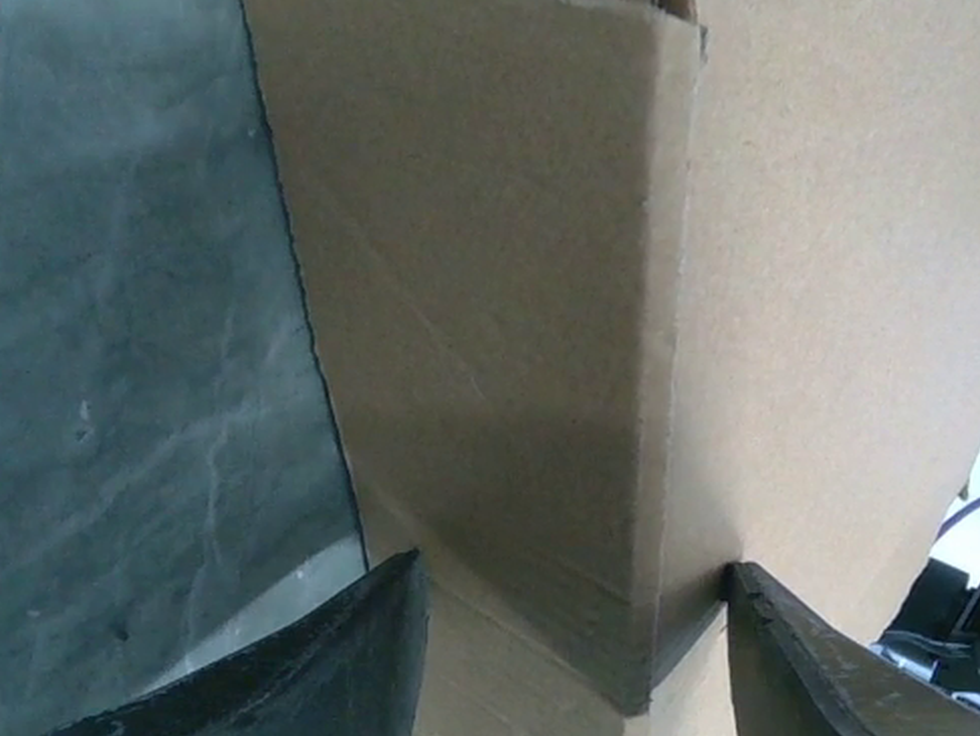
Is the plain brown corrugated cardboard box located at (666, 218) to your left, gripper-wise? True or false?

false

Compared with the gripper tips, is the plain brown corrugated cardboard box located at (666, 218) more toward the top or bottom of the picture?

top

